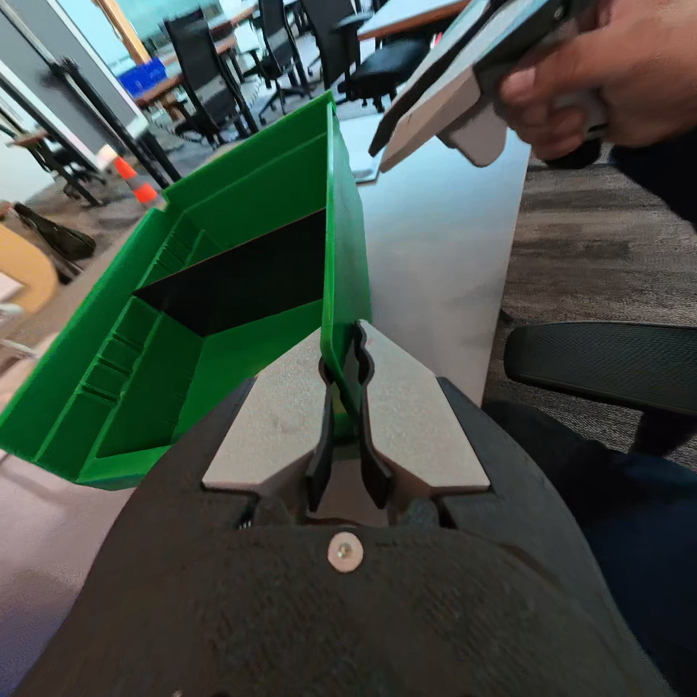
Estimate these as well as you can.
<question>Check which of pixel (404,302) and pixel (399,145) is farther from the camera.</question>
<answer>Pixel (404,302).</answer>
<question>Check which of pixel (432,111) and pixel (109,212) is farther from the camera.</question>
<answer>Pixel (109,212).</answer>
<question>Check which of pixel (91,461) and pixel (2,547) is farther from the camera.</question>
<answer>Pixel (2,547).</answer>
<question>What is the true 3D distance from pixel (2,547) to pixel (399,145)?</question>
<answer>48 centimetres.</answer>
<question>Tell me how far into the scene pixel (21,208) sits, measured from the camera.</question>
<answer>163 centimetres.</answer>
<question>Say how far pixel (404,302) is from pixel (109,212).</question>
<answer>427 centimetres.</answer>
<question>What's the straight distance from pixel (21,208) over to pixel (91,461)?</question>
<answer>235 centimetres.</answer>
